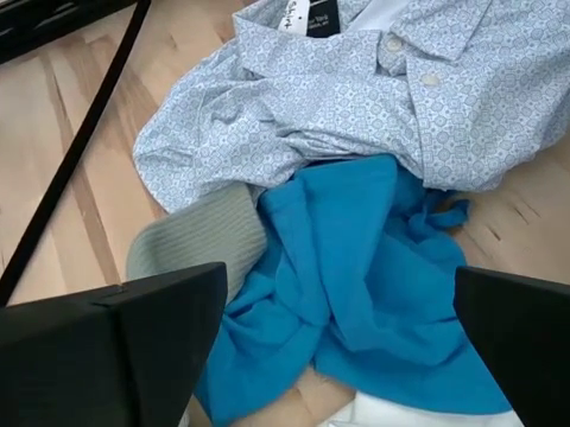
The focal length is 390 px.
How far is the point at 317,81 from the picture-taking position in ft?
0.771

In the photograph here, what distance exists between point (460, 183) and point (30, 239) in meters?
0.351

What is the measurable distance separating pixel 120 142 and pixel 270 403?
0.909 feet

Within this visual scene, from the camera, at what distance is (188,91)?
26.3 centimetres

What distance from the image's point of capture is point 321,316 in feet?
0.790

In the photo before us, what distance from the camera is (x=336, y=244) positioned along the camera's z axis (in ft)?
0.790

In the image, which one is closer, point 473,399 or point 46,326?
point 46,326

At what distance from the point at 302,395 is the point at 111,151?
11.18 inches

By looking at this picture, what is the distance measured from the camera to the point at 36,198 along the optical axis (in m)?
0.370

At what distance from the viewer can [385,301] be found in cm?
22.5

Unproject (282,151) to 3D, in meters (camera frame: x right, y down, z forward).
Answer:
(-0.001, -0.037, 0.230)

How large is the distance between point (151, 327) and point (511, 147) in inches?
9.58

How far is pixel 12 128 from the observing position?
41.7cm

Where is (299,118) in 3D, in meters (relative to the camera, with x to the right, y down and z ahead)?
(0.009, -0.056, 0.225)

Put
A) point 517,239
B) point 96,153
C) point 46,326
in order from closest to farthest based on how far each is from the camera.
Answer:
1. point 46,326
2. point 517,239
3. point 96,153

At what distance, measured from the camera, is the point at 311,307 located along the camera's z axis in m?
0.244

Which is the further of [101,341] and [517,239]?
[517,239]
